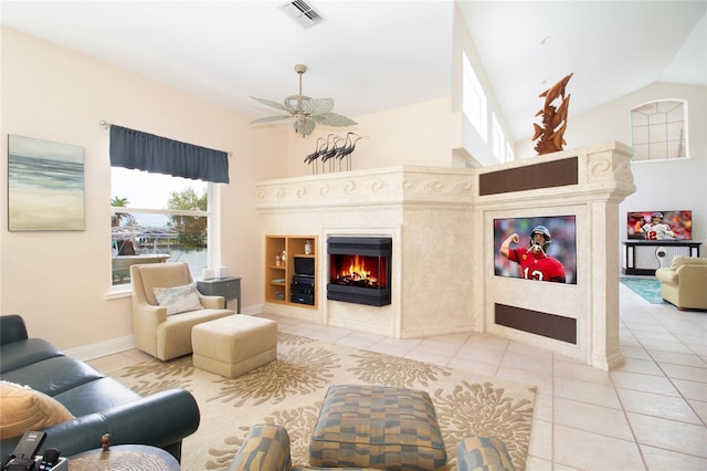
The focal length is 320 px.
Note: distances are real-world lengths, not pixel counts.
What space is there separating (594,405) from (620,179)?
6.99 ft

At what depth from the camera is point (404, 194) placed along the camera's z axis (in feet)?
13.7

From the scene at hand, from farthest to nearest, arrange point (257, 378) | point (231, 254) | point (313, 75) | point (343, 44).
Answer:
point (231, 254) → point (313, 75) → point (343, 44) → point (257, 378)

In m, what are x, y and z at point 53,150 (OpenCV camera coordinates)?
(-3.13, -0.88, 3.30)

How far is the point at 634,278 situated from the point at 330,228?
9645 millimetres

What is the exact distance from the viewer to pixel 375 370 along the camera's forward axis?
10.5 ft

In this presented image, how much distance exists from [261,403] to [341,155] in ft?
12.0

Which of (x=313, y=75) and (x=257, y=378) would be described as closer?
(x=257, y=378)

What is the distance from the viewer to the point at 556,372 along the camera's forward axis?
3.15 meters

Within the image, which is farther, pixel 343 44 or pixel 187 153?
pixel 187 153

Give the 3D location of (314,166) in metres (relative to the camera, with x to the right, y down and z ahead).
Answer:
(-0.73, -1.29, 5.92)

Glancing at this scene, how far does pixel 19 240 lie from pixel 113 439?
2997 mm

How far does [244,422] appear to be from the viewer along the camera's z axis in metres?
2.31

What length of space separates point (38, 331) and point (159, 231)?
163 centimetres

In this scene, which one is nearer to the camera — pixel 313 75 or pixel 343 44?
pixel 343 44

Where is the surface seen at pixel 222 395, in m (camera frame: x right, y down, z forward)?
(-1.12, 1.37, 2.71)

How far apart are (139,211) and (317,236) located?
242 centimetres

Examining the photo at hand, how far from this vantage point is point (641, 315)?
206 inches

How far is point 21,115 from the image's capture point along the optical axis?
3.12 m

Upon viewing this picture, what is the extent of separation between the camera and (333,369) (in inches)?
127

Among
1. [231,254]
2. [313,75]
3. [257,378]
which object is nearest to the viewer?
[257,378]

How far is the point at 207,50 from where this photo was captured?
3.59 m

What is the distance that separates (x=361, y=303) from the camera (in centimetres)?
443
